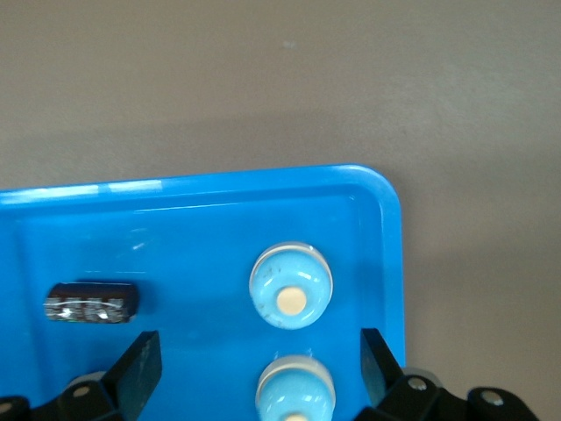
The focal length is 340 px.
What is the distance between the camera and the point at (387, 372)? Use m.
0.114
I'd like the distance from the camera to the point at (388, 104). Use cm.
25.8
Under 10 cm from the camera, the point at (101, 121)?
No.
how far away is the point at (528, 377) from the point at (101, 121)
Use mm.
408
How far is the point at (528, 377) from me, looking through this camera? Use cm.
28.0
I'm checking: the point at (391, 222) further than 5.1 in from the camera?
Yes.
